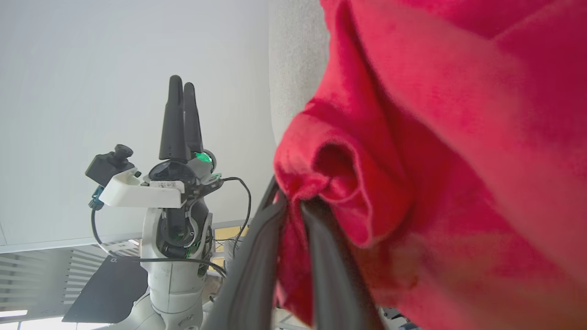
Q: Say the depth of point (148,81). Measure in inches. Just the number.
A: 22.4
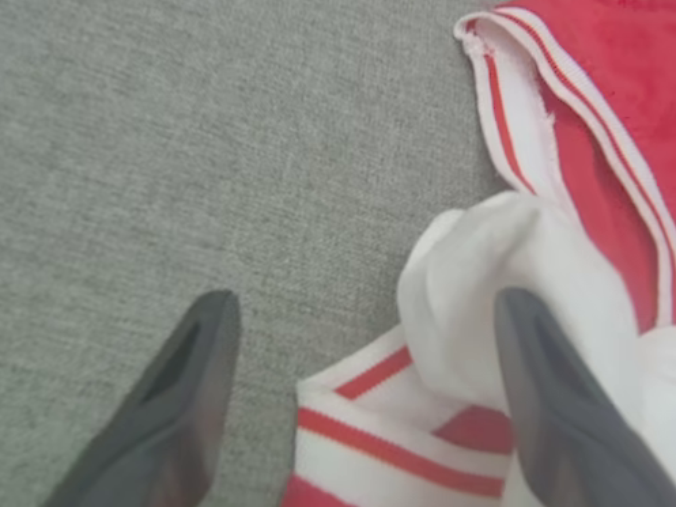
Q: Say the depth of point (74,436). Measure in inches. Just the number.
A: 4.6
